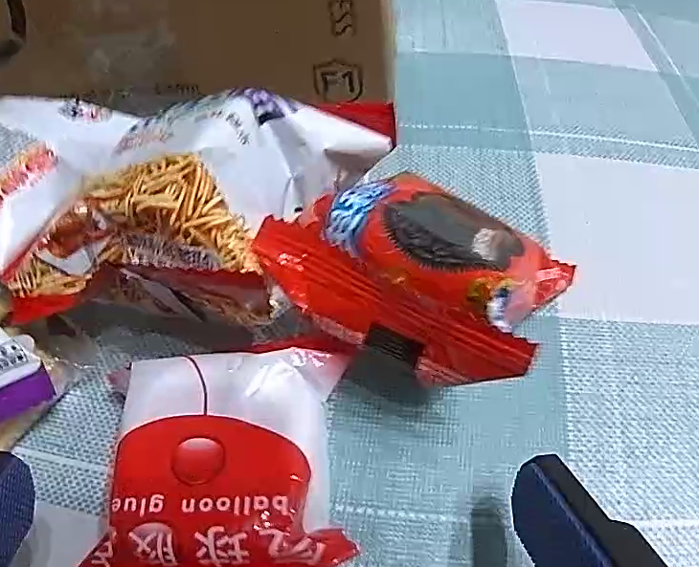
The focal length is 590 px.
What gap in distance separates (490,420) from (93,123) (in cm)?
16.9

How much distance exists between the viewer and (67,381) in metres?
0.167

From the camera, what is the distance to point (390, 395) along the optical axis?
6.45 inches

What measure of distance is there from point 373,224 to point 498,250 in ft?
0.107

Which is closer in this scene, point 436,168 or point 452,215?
point 452,215

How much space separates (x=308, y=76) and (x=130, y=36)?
0.076 metres

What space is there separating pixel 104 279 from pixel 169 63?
0.396 ft

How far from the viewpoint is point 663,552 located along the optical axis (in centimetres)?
12.8

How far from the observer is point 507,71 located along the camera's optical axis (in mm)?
271

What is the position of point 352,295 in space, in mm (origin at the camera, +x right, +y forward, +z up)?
(1, 146, -3)

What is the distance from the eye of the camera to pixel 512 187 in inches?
8.52

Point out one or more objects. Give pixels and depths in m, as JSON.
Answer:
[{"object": "red cookie packet", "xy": [417, 259], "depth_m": 0.142}, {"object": "noodle snack packet", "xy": [148, 200], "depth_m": 0.141}]

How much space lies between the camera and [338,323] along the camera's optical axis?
0.480ft

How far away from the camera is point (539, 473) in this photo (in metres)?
0.107

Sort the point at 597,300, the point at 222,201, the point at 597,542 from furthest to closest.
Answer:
the point at 597,300 → the point at 222,201 → the point at 597,542

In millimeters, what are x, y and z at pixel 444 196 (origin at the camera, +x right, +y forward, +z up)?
(27, 161, 24)

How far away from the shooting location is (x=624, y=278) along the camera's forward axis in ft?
0.609

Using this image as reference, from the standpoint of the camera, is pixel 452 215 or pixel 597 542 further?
pixel 452 215
